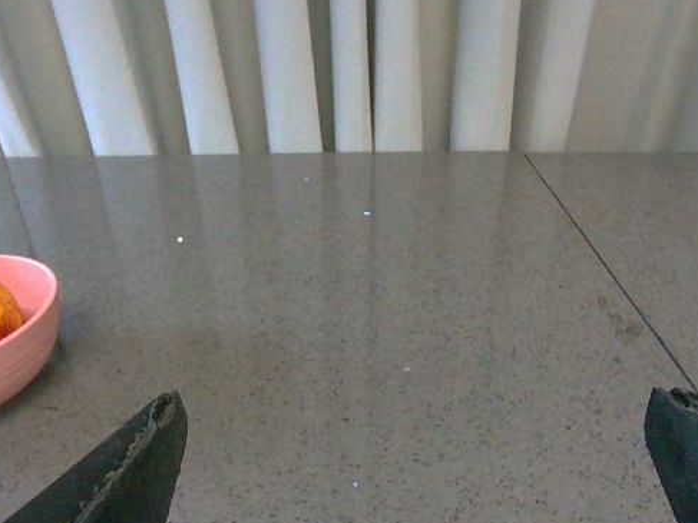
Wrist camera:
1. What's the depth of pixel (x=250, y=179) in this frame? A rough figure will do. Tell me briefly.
Close to 643 mm.
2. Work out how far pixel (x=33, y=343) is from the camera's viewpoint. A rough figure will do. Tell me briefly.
Close to 302 mm.
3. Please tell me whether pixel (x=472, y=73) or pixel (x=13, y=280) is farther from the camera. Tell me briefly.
Pixel (x=472, y=73) is the more distant one.
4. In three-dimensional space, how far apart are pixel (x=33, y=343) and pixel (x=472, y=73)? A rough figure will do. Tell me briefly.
That's roughly 560 mm.
